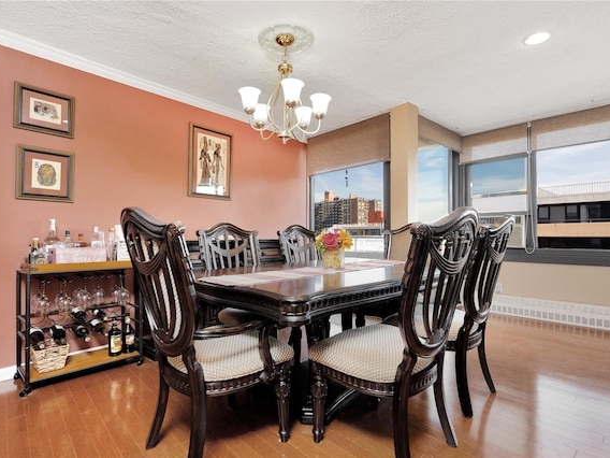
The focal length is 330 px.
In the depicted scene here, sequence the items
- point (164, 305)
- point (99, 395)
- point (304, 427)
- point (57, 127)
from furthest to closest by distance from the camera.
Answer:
point (57, 127) > point (99, 395) > point (304, 427) > point (164, 305)

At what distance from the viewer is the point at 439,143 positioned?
4202mm

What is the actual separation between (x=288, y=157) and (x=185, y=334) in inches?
139

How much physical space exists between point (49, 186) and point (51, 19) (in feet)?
3.80

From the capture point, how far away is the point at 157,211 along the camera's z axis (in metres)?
3.24

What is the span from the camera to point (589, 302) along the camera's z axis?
3544 millimetres

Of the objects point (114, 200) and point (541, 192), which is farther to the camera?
point (541, 192)

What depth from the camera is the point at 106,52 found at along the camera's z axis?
2623 millimetres

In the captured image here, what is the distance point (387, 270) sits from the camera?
2147 mm

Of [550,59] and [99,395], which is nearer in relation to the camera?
[99,395]

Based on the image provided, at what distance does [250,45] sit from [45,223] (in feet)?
6.79

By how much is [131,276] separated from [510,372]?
3177 mm

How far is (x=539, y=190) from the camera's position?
13.2 ft

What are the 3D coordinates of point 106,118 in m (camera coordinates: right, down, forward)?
(-1.72, -0.96, 2.90)

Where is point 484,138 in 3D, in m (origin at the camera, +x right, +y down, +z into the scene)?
(2.41, -1.21, 4.39)

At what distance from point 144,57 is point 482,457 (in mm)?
3418

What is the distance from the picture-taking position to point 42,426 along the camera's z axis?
1760 millimetres

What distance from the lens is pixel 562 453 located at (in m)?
1.48

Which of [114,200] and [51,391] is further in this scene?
[114,200]

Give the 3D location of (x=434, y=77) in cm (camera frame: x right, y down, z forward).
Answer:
(119, -139, 302)

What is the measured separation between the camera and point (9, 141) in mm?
2415

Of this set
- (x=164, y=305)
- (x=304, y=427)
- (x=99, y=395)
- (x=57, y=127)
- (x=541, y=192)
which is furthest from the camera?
(x=541, y=192)

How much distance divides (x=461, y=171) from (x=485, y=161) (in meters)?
0.34
